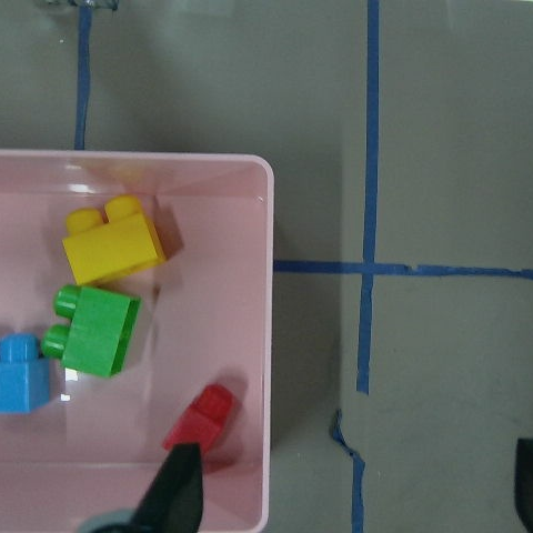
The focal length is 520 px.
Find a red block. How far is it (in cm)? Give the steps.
Pixel: (200, 424)
Edges: (185, 411), (218, 434)
Span in pixels = √((218 - 185)² + (434 - 411)²) = 40 px
True span ≈ 3.1 cm
Distance from the camera = focal length × true span / span in pixels = 520 × 3.1 / 40 = 40.3 cm
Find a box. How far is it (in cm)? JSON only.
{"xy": [72, 461], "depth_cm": 40.8}
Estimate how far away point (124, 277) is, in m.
0.411
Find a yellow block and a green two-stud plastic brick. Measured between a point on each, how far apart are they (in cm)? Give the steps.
Yellow block: pixel (104, 252), depth ≈ 38.1 cm
Green two-stud plastic brick: pixel (91, 347), depth ≈ 37.8 cm
Offset in the image plane ≈ 7.0 cm
Depth offset = 38.1 - 37.8 = 0.3 cm
Distance = √(offset in the image plane² + depth offset²) = √(7.0² + 0.3²) = 7.0 cm
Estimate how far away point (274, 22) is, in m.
0.421
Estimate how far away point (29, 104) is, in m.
0.411
